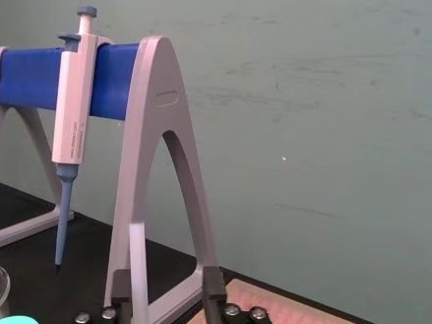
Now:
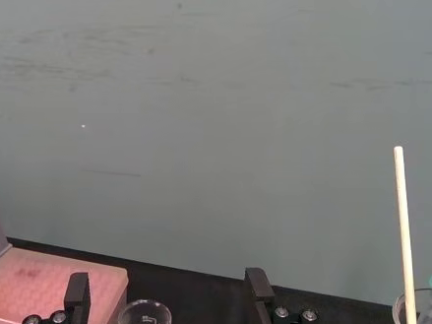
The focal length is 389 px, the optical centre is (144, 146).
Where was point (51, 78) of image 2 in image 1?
[255, 108]
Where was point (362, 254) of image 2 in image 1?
out of view
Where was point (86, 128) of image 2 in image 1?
[287, 161]
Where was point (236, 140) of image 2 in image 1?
out of view
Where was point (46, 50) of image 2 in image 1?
[253, 81]
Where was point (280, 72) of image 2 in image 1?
out of view
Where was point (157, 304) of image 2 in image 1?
out of view
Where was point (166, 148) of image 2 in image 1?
[384, 191]
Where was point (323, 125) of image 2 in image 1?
out of view
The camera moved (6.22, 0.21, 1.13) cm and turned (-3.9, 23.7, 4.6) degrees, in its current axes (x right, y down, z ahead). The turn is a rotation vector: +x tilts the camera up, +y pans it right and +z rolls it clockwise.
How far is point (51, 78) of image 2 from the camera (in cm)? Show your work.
Match in image 1: (255, 108)
Lens distortion: small
Without the rotation = (255, 108) rotated by (3.9, -23.7, -4.6) degrees = (87, 80)
Parallax in x = 87 − 51 = 36 px
Pixels from centre = 87 − 144 = -57 px
Depth = (focal length × move right − pixels from centre × move ahead) / parallax = (389 × 6.22 − (-57) × 1.13) / 36 = (2419.58 − (-64.41)) / 36 = 2483.99 / 36 = 69.0 cm
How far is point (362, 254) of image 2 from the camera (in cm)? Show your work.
Match in image 1: out of view, so can't triangulate
Estimated depth ≈ 63.4 cm
